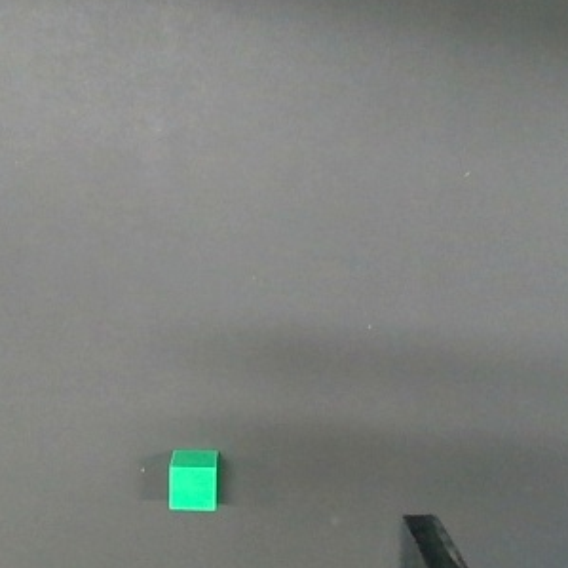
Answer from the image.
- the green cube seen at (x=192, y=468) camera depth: 22 inches
